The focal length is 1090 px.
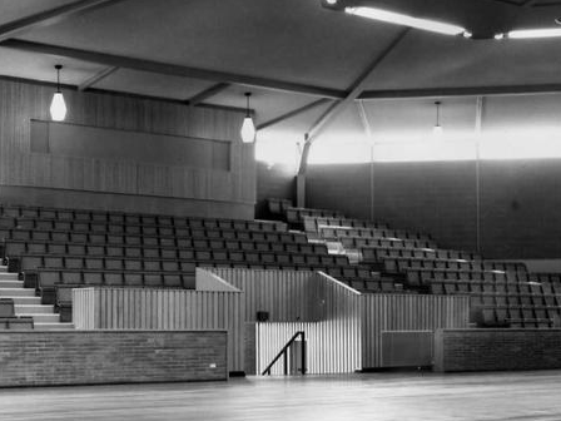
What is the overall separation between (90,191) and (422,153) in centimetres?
822

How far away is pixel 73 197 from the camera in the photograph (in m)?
20.5

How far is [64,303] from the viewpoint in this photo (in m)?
15.9

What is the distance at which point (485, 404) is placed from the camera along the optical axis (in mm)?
10552

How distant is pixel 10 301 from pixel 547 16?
861 centimetres

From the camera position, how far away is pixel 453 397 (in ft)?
37.3

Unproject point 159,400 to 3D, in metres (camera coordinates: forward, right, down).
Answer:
(11.02, -1.22, 1.91)

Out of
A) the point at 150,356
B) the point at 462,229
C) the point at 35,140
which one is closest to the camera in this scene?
the point at 150,356

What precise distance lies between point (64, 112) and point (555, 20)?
26.9 ft

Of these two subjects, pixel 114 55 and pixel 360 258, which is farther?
pixel 360 258

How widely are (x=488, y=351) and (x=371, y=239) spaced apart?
6251 millimetres

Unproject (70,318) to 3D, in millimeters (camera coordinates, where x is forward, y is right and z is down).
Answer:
(15771, -3023, 1562)

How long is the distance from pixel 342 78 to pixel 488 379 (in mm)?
8037

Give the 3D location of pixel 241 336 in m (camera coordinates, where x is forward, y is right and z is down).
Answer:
(15.94, -0.58, 1.84)

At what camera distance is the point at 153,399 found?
1118 cm

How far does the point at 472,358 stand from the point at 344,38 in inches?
230

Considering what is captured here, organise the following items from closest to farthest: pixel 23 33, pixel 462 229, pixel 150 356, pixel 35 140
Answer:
pixel 150 356
pixel 23 33
pixel 35 140
pixel 462 229

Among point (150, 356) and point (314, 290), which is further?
point (314, 290)

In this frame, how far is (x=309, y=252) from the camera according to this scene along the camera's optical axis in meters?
21.3

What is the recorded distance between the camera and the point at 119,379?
45.6 ft

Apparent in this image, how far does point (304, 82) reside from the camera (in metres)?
21.0

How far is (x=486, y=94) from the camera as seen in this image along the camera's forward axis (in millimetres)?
22021

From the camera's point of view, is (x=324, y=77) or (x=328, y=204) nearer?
(x=324, y=77)
